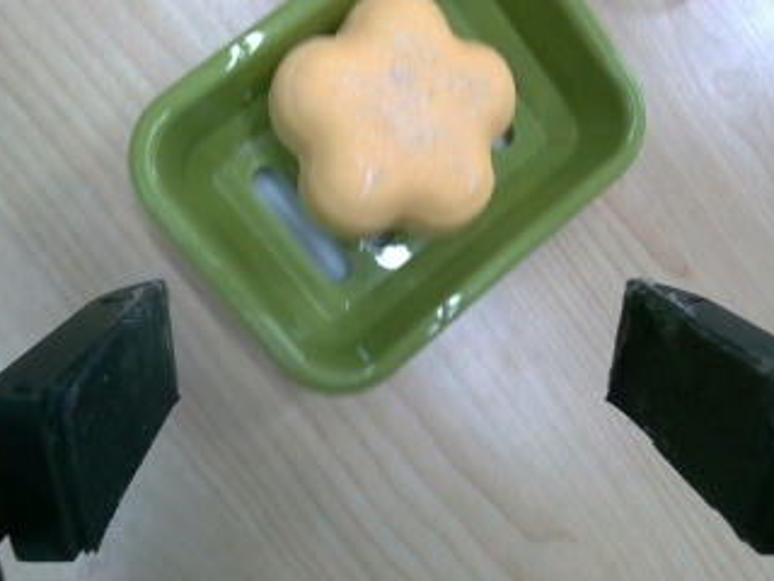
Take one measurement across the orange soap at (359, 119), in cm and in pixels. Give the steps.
Actual span ≈ 5.9 cm
Edge pixels: (272, 119), (511, 119)
Span in the image = 511 - 272 = 239 px
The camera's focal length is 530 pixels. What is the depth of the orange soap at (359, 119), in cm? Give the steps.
Distance = focal length · actual span / span in the image = 530 · 5.9 / 239 = 13.1 cm
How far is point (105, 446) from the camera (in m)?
0.072
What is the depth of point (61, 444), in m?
0.063
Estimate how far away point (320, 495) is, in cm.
17.0
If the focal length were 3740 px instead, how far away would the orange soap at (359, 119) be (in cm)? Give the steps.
Distance = focal length · actual span / span in the image = 3740 · 5.9 / 239 = 92.3 cm
